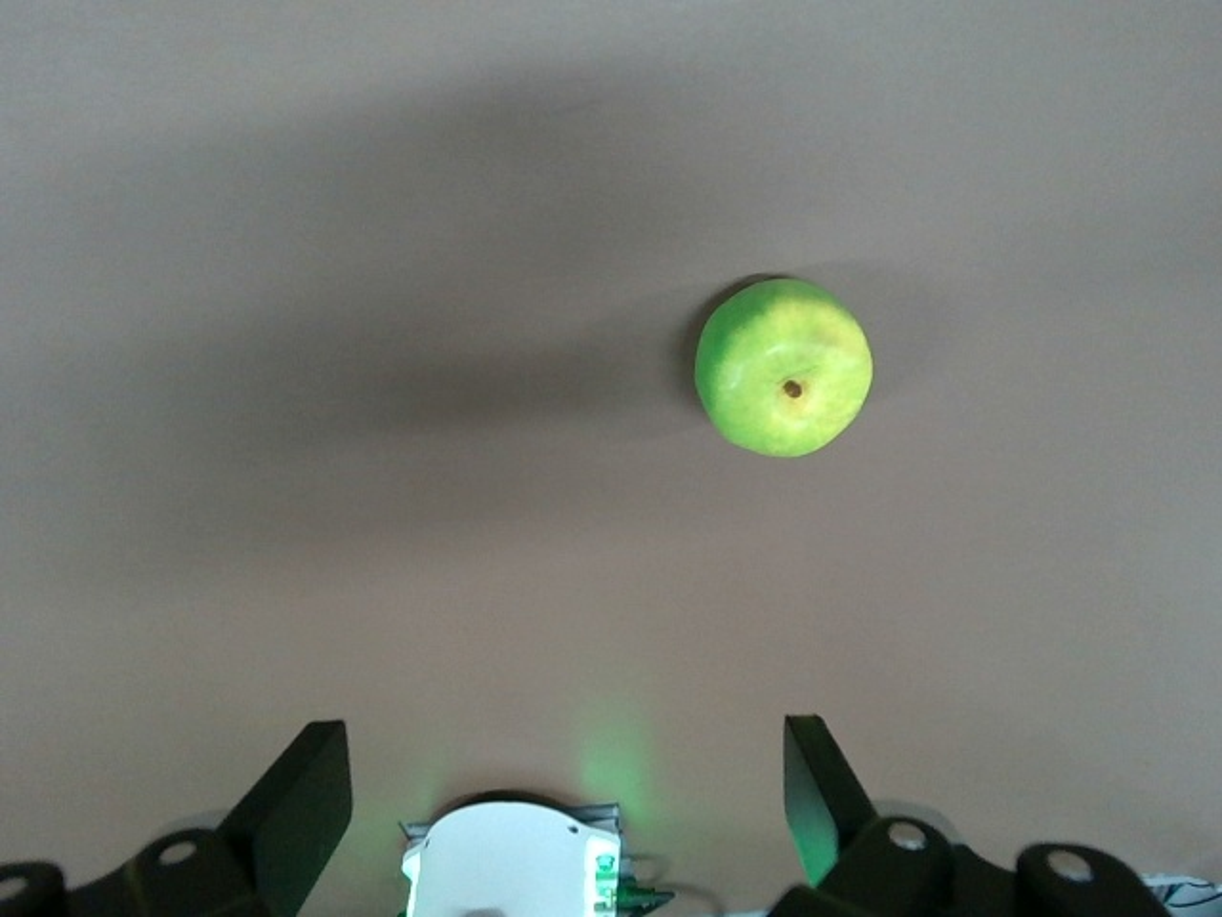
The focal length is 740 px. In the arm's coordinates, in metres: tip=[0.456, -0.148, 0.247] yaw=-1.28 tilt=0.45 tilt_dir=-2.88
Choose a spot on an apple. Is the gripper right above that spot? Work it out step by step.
Apple: pixel (783, 367)
Where the gripper would land: (595, 317)
Gap right in the picture ≈ 0.084 m
Gap up in the picture ≈ 0.001 m
Picture right, in the arm's axes = (cos(yaw), sin(yaw)) = (cos(-1.28), sin(-1.28)) = (0.287, -0.958)
Picture up, in the arm's axes = (-sin(yaw), cos(yaw)) = (0.958, 0.287)
Move = gap right × picture right + gap up × picture up = 0.084 × (0.287, -0.958) + 0.001 × (0.958, 0.287) = (0.025, -0.080) m
New position = tip + move = (0.456, -0.148) + (0.025, -0.080) = (0.481, -0.228) m
Length of the move = √(0.025² + (-0.080)²) = 0.084 m
Lined up (within 0.02 m)? 0.084 ≥ 0.02, so no
